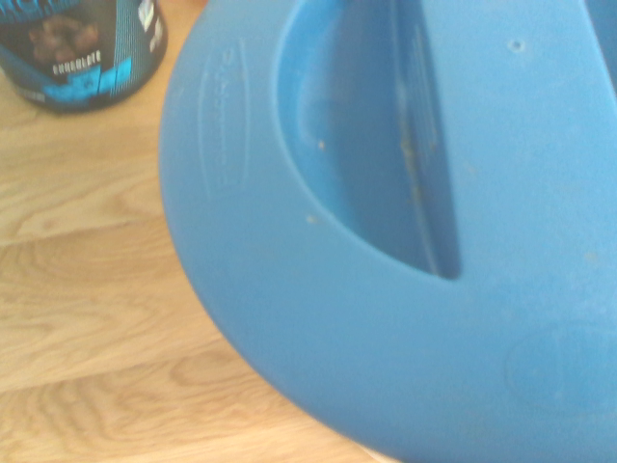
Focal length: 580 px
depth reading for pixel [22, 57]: 41.2 centimetres
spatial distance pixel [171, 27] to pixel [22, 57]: 12.7 centimetres
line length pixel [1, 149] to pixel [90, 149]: 6.8 centimetres
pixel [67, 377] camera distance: 36.1 centimetres
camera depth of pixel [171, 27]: 49.3 centimetres
